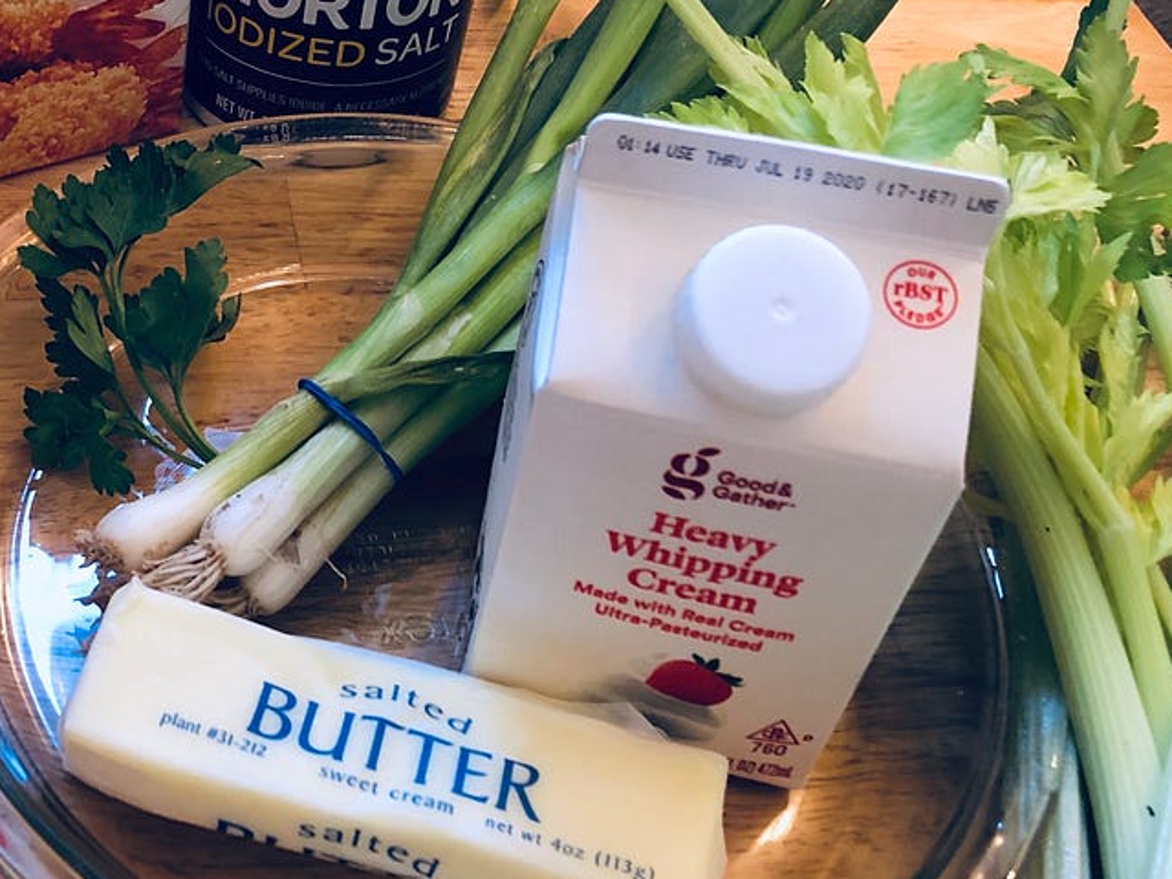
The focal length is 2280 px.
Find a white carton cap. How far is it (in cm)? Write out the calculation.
Position in the image: (773, 319)
Edge pixels: (676, 348), (867, 290)
Apparent size = √((867 - 676)² + (348 - 290)²) = 200 px
Real size ≈ 3.6 cm
Depth = focal length · real size / apparent size = 2280 · 3.6 / 200 = 41.0 cm
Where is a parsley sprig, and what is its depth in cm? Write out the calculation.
Position in the image: (116, 317)
Edge pixels: (97, 486), (151, 145)
Apparent size = √((151 - 97)² + (486 - 145)²) = 345 px
Real size ≈ 8.3 cm
Depth = focal length · real size / apparent size = 2280 · 8.3 / 345 = 54.9 cm
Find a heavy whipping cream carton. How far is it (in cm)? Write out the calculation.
Position in the image: (729, 433)
Edge pixels: (645, 713), (808, 145)
Apparent size = √((808 - 645)² + (713 - 145)²) = 591 px
Real size ≈ 11.2 cm
Depth = focal length · real size / apparent size = 2280 · 11.2 / 591 = 43.2 cm
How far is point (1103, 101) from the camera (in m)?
0.535
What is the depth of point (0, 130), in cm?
61.6
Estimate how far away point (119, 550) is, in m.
0.515
